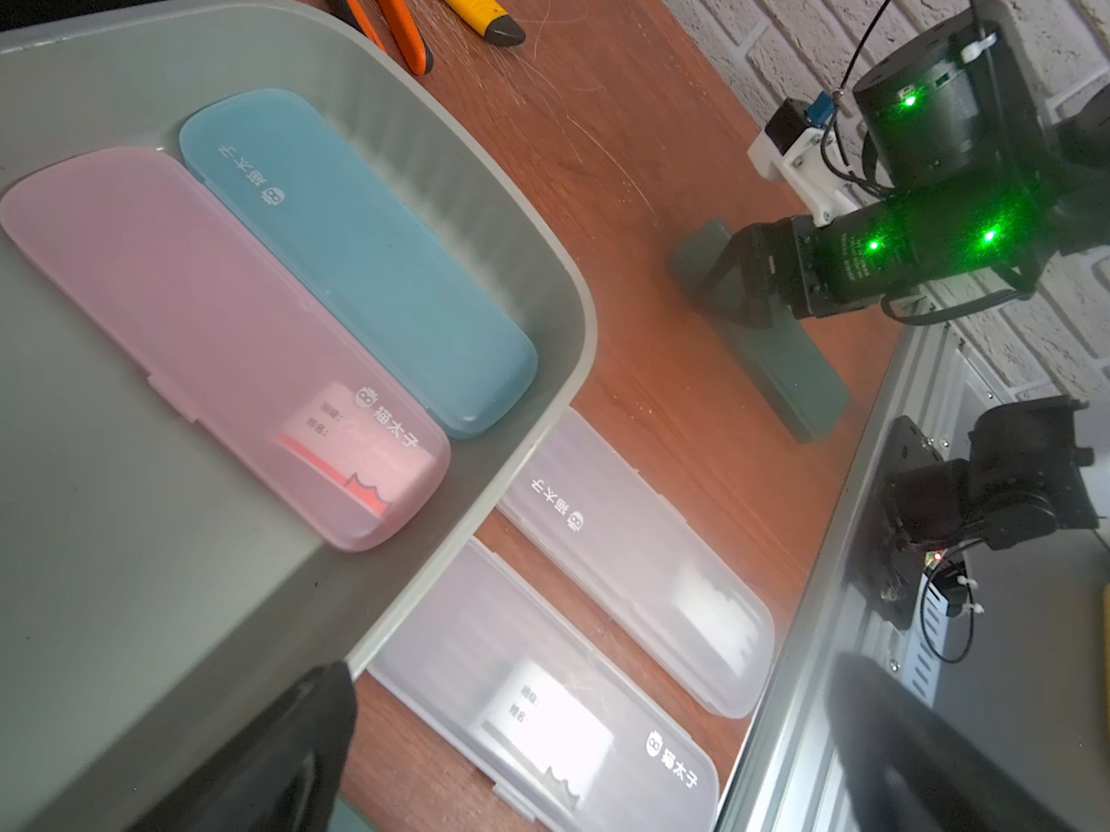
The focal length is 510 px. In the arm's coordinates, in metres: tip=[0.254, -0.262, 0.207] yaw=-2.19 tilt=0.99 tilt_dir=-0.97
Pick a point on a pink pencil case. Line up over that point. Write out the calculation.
Pink pencil case: pixel (215, 337)
Spot straight below the gripper: (414, 659)
Gap right in the picture ~ -0.113 m
Gap up in the picture ~ 0.131 m
Picture right, in the arm's axes = (cos(yaw), sin(yaw)) = (cos(-2.19), sin(-2.19)) = (-0.580, -0.814)
Picture up, in the arm's axes = (-sin(yaw), cos(yaw)) = (0.814, -0.580)
Move = gap right * picture right + gap up * picture up = -0.113 * (-0.580, -0.814) + 0.131 * (0.814, -0.580) = (0.172, 0.016) m
Goal = tip + move = (0.254, -0.262) + (0.172, 0.016) = (0.426, -0.246) m
Distance to move = sqrt(0.172**2 + 0.016**2) = 0.173 m
Lined up before the move (within 0.02 m)? 0.173 >= 0.02, so no
